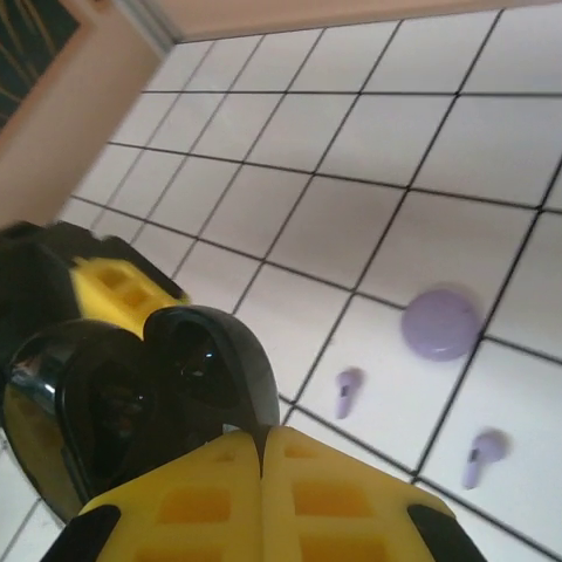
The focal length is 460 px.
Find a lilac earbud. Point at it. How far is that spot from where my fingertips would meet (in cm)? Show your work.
Where the fingertips would meet: pixel (261, 456), depth ≈ 9.3 cm
Lilac earbud: pixel (489, 447), depth ≈ 26.8 cm
Ahead = object depth - fingertip depth = 26.8 - 9.3 = 17.5 cm
Right of the fingertips ≈ 13.7 cm
Down from the fingertips ≈ 6.0 cm
Straight-line distance = √(ahead² + right² + down²) = √(17.5² + 13.7² + 6.0²) = 23.0 cm
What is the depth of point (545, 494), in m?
0.248
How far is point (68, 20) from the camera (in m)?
0.689
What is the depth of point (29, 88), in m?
0.677
